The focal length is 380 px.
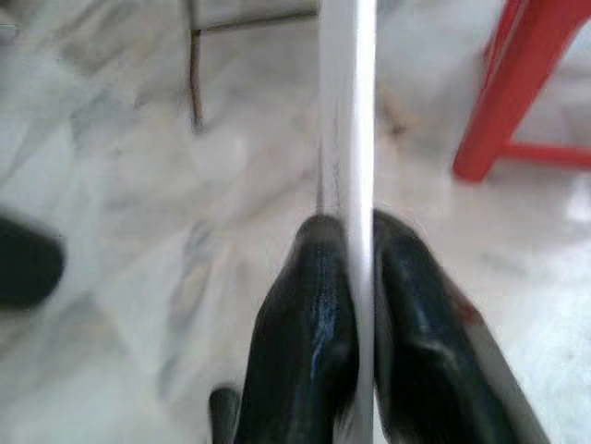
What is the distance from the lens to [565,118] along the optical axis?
2.659 ft

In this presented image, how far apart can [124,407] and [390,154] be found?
32.20 inches

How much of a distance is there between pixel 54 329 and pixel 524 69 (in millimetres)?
1112

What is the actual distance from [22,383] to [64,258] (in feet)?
1.015

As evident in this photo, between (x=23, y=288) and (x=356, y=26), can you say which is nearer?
(x=356, y=26)

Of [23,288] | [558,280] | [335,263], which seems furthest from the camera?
[23,288]

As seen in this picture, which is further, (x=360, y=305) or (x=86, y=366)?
(x=86, y=366)

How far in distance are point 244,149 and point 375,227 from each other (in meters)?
0.884

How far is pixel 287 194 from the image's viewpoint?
2.825 feet

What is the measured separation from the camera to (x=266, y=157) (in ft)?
2.963

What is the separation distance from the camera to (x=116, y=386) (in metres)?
0.842

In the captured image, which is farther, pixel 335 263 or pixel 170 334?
pixel 170 334

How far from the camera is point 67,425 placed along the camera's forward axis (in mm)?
848

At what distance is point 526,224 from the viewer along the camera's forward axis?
0.784m

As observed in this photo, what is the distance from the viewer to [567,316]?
2.212 ft

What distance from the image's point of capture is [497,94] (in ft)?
1.824

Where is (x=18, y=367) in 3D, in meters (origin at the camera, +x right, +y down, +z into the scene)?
(-0.687, 0.368, 0.929)

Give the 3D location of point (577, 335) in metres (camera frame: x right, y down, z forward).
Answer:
(0.498, 0.205, 0.660)

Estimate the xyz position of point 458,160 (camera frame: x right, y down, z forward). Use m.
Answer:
(0.346, -0.125, 0.794)

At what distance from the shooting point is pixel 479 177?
31.61 inches

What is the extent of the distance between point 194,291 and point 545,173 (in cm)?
82.1

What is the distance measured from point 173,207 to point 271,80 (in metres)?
0.413

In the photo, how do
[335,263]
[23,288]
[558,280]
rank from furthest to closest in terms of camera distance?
[23,288] → [558,280] → [335,263]
